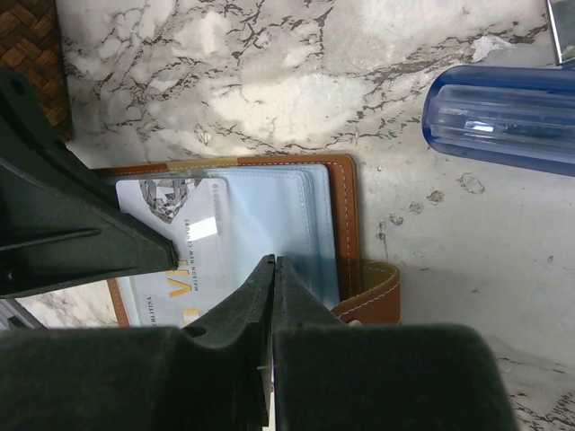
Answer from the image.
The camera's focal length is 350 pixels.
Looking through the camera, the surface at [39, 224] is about sixteen centimetres away.
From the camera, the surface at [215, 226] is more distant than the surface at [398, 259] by four centimetres.
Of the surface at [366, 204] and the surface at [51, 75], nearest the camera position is the surface at [366, 204].
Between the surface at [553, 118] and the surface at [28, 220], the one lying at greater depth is the surface at [28, 220].
